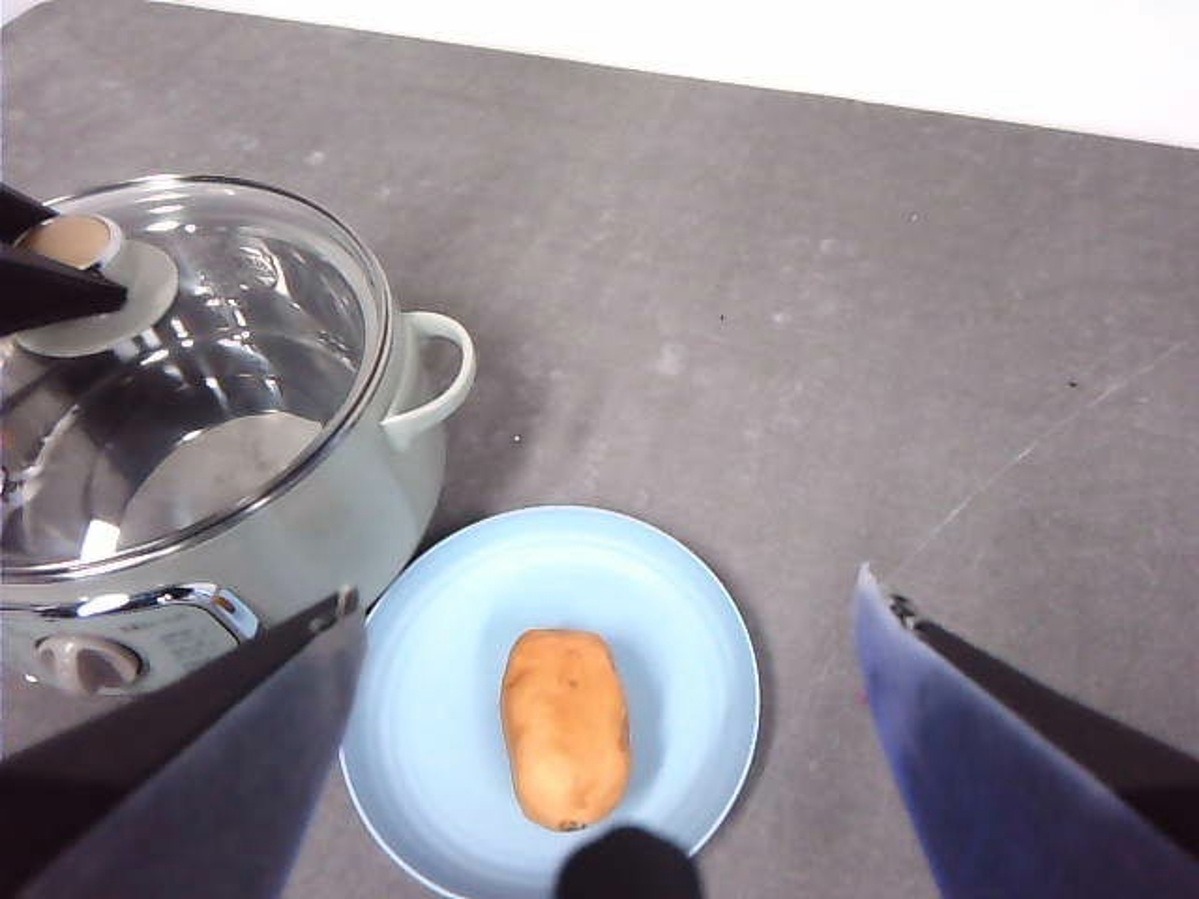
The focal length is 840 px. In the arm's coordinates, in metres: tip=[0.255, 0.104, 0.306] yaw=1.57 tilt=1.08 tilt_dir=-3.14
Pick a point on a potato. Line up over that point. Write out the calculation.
Potato: pixel (564, 712)
Going straight down, the gripper lands: below the image
Gap right in the image ~ -0.020 m
Gap up in the image ~ 0.080 m
Image right, in the arm's axes = (cos(yaw), sin(yaw)) = (cos(1.57), sin(1.57)) = (0.001, 1.000)
Image up, in the arm's axes = (-sin(yaw), cos(yaw)) = (-1.000, 0.001)
Move = gap right * image right + gap up * image up = -0.020 * (0.001, 1.000) + 0.080 * (-1.000, 0.001) = (-0.080, -0.020) m
Target = tip + move = (0.255, 0.104) + (-0.080, -0.020) = (0.175, 0.084) m
Length of the move = sqrt((-0.080)**2 + (-0.020)**2) = 0.082 m
Lined up before the move (within 0.02 m)? 0.082 >= 0.02, so no
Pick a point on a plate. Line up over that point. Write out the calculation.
Plate: pixel (555, 566)
Going straight down, the gripper lands: below the image
Gap right in the image ~ -0.031 m
Gap up in the image ~ 0.182 m
Image right, in the arm's axes = (cos(yaw), sin(yaw)) = (cos(1.57), sin(1.57)) = (0.001, 1.000)
Image up, in the arm's axes = (-sin(yaw), cos(yaw)) = (-1.000, 0.001)
Move = gap right * image right + gap up * image up = -0.031 * (0.001, 1.000) + 0.182 * (-1.000, 0.001) = (-0.182, -0.031) m
Target = tip + move = (0.255, 0.104) + (-0.182, -0.031) = (0.073, 0.073) m
Length of the move = sqrt((-0.182)**2 + (-0.031)**2) = 0.185 m
Lined up before the move (within 0.02 m)? 0.185 >= 0.02, so no
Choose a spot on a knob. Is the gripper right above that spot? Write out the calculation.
Knob: pixel (81, 663)
Going straight down, the gripper lands: below the image
Gap right in the image ~ -0.222 m
Gap up in the image ~ 0.093 m
Image right, in the arm's axes = (cos(yaw), sin(yaw)) = (cos(1.57), sin(1.57)) = (0.001, 1.000)
Image up, in the arm's axes = (-sin(yaw), cos(yaw)) = (-1.000, 0.001)
Move = gap right * image right + gap up * image up = -0.222 * (0.001, 1.000) + 0.093 * (-1.000, 0.001) = (-0.093, -0.222) m
Target = tip + move = (0.255, 0.104) + (-0.093, -0.222) = (0.162, -0.118) m
Length of the move = sqrt((-0.093)**2 + (-0.222)**2) = 0.241 m
Lined up (within 0.02 m)? 0.241 >= 0.02, so no
